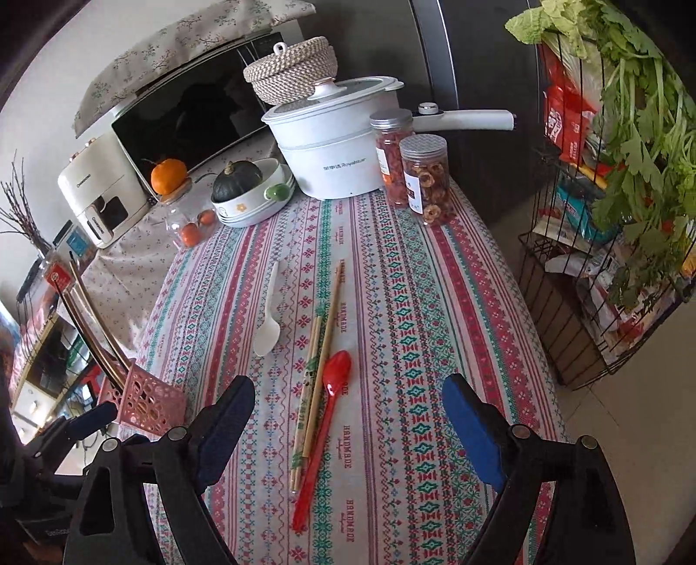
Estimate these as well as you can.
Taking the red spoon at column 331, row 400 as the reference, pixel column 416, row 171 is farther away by 3.7 cm.
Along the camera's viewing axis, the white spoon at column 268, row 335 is 29.9 cm out.
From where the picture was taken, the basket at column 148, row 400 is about 22.2 cm away.
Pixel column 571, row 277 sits 32.4 cm from the camera.
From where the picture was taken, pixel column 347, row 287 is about 32.3 cm away.
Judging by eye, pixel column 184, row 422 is 26.7 cm from the camera.
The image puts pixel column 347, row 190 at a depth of 40.0 cm.
